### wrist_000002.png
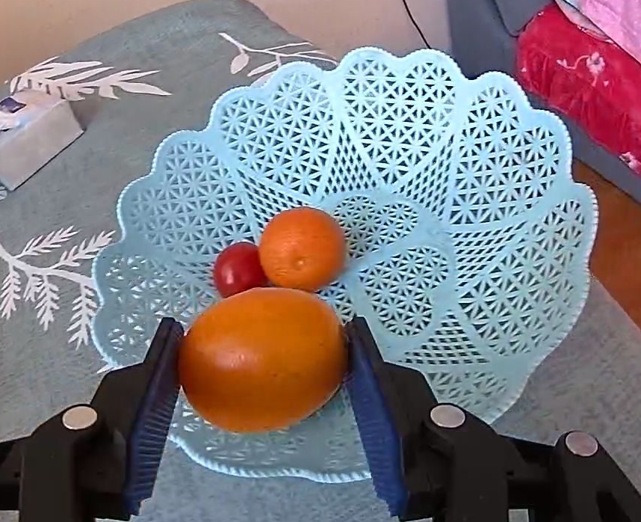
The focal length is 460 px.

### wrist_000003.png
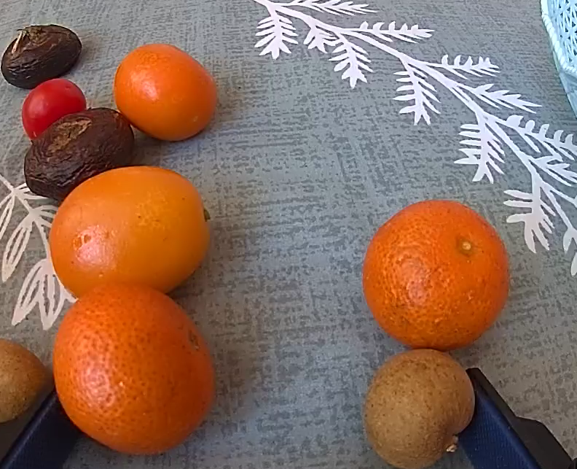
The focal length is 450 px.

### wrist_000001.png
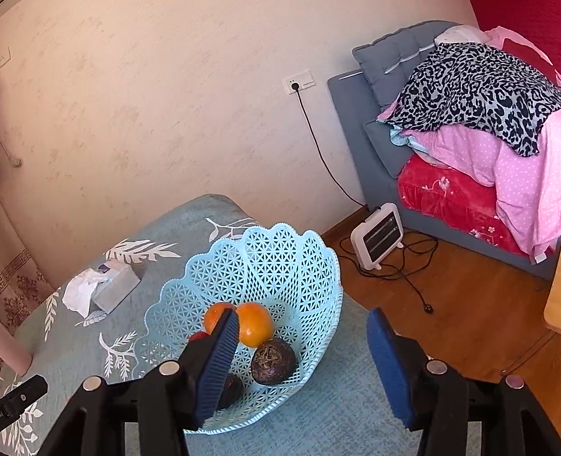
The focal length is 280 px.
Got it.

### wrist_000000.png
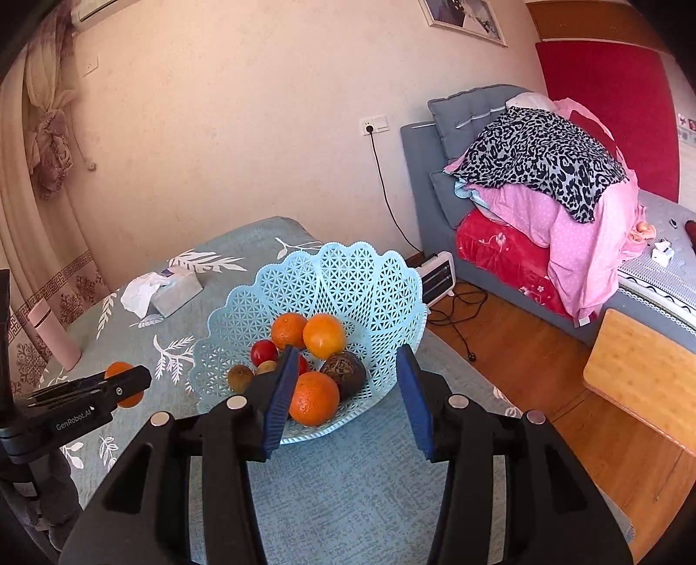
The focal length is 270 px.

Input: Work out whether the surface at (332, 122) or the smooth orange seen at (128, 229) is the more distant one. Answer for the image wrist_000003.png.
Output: the surface at (332, 122)
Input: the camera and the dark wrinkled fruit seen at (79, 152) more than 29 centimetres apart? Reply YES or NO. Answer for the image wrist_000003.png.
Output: NO
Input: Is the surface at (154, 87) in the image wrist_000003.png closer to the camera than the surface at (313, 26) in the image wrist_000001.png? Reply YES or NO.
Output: YES
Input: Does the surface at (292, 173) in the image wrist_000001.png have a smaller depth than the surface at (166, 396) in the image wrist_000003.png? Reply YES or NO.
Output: NO
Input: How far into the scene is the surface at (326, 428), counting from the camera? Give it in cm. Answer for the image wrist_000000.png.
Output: 13.5 centimetres
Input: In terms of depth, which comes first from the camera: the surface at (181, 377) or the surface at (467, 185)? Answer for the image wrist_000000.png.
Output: the surface at (181, 377)
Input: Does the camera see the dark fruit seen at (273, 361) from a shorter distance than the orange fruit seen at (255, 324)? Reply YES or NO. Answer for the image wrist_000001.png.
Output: YES
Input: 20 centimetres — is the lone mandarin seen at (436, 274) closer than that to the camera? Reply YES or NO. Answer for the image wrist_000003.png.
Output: YES
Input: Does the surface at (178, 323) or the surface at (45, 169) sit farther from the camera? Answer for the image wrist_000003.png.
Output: the surface at (45, 169)
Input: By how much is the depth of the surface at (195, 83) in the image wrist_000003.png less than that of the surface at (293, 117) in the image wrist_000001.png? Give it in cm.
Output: 119.0 centimetres
